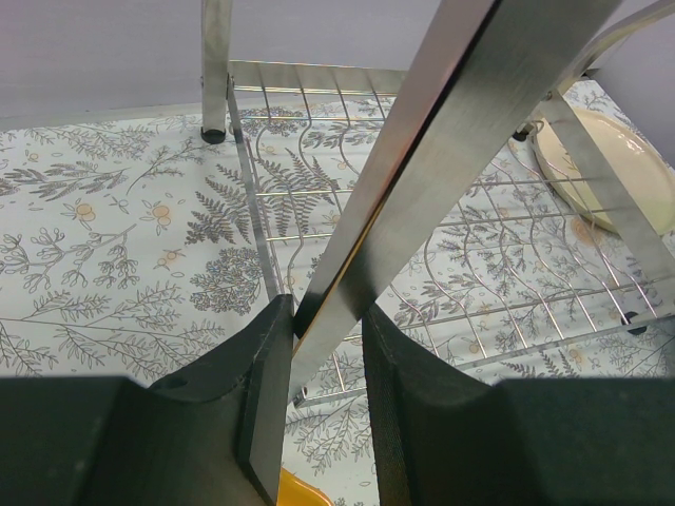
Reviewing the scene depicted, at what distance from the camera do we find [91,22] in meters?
0.331

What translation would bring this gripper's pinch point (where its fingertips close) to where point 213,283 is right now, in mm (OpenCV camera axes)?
(-90, 3, 178)

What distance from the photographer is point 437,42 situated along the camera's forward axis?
64 millimetres

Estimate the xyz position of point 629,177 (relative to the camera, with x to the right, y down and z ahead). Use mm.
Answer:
(388, -102, 528)

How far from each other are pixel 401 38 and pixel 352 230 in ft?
1.495

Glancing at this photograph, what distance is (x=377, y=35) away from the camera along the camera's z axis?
0.456 metres

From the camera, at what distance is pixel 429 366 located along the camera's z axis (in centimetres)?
8.5

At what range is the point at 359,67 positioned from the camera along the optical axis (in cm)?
40.4

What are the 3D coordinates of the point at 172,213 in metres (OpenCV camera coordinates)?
(-0.132, -0.037, 0.347)

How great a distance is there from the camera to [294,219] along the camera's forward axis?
0.376 meters

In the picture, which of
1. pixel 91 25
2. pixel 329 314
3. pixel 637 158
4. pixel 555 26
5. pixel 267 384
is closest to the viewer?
pixel 555 26

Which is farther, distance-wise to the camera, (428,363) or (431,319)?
(431,319)

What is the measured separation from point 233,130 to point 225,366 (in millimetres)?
323

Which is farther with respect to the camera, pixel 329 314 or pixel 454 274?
pixel 454 274

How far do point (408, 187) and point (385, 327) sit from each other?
0.142ft

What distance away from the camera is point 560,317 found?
40.0cm

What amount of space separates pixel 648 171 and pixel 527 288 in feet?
1.004

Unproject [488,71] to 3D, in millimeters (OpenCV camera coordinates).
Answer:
(24, -28, 62)

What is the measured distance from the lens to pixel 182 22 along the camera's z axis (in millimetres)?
361

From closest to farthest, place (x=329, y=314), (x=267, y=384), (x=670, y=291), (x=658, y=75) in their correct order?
(x=267, y=384) < (x=329, y=314) < (x=670, y=291) < (x=658, y=75)

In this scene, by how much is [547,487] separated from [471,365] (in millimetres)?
346

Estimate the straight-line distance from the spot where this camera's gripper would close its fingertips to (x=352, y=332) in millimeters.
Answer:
192

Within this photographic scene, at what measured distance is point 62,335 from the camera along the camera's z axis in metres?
0.280

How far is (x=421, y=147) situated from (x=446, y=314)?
0.317m

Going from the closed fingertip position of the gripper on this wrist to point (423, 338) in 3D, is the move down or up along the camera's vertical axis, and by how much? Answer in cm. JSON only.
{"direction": "down", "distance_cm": 5.0}

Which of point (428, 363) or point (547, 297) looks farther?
point (547, 297)

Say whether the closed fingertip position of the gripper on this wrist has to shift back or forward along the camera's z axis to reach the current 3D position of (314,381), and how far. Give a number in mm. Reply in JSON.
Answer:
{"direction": "forward", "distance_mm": 160}
